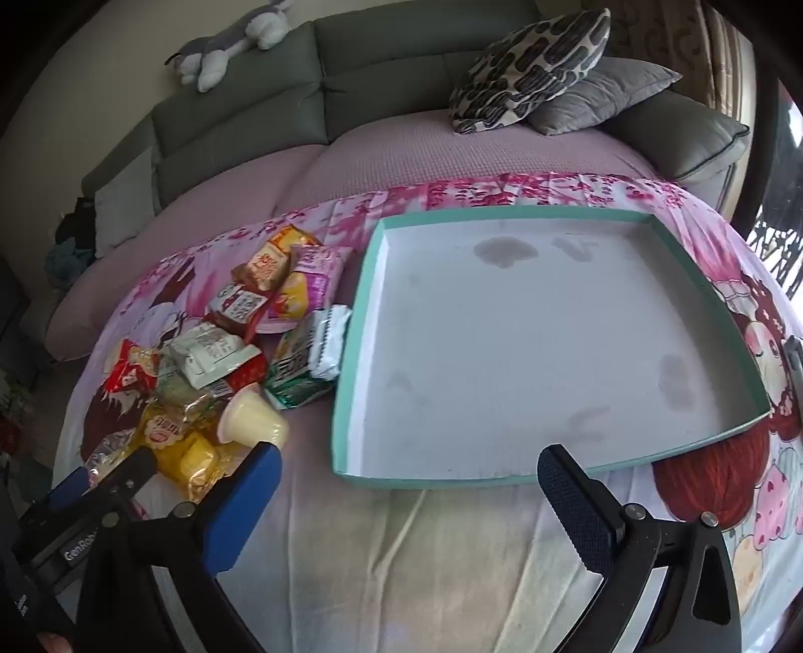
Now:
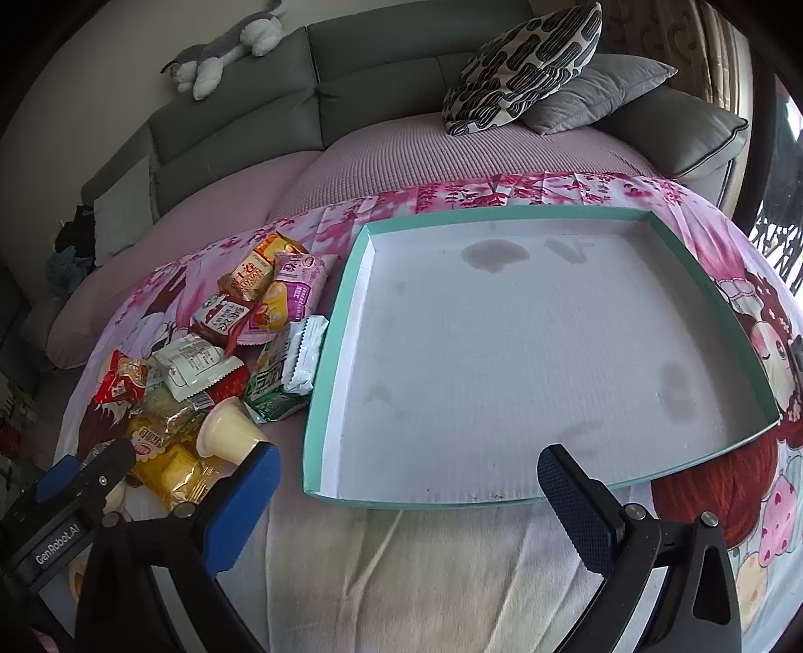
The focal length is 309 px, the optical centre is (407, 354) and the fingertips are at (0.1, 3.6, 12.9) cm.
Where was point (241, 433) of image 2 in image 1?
[262, 419]
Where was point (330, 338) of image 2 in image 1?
[353, 326]
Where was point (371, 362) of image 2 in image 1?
[389, 350]
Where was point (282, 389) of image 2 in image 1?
[309, 374]
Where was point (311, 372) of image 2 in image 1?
[337, 358]
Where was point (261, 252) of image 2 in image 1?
[276, 243]
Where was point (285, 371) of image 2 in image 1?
[312, 357]
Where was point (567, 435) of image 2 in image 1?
[575, 420]
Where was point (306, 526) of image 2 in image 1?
[329, 509]
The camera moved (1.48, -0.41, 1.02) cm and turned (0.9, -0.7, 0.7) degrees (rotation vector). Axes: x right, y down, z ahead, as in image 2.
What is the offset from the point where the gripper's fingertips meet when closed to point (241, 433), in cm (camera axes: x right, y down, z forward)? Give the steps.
Match in image 1: (262, 419)
Lens distortion: too large to triangulate
Depth ~ 16.7 cm
Right of the camera ~ -10.2 cm
Down from the camera ~ 4.8 cm
Offset = (right, down, depth) - fingertips = (-10.2, 4.8, 16.7) - (0.1, 3.6, 12.9) = (-10.3, 1.2, 3.8) cm
Between the fingers? no
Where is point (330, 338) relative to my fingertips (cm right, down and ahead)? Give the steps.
Match in image 1: (353, 326)
Lens distortion: small
Without the rotation = (353, 326) rotated by (-0.9, 0.7, -0.7) degrees = (357, 332)
Shift in x = 357 - 330 = 27 px
Pixels from centre = 357 - 407 = -50 px
Depth = (focal length * move right - pixels from centre * move ahead) / shift = (309 * 1.48 - (-50) * 1.02) / 27 = (457.32 - (-51)) / 27 = 508.32 / 27 = 18.8 cm
Right of the camera = (x - centre x) * depth / focal length = (330 - 407) * 18.8 / 309 = -4.7 cm
Down from the camera = (y - centre y) * depth / focal length = (338 - 354) * 18.8 / 309 = -1.0 cm
Offset = (right, down, depth) - fingertips = (-4.7, -1.0, 18.8) - (0.1, 3.6, 12.9) = (-4.8, -4.6, 5.9) cm
Between the fingers? no
